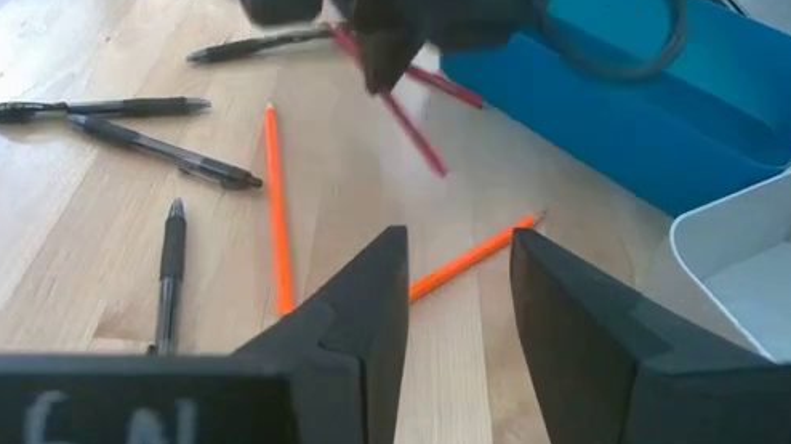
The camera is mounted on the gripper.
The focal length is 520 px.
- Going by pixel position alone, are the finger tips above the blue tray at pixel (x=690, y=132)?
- No.
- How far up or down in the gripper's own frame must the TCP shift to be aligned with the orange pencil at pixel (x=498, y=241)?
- 8.9 centimetres down.
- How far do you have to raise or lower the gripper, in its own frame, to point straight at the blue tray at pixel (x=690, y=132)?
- 2.6 centimetres down.
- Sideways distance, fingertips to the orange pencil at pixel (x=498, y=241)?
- 4.6 centimetres to the right.
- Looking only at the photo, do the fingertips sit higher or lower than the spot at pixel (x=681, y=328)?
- Higher.
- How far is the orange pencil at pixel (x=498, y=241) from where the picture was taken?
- 30.8 centimetres.
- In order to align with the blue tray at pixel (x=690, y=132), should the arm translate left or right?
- Right.
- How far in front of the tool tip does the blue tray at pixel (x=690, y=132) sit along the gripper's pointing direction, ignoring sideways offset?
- 19.5 centimetres.
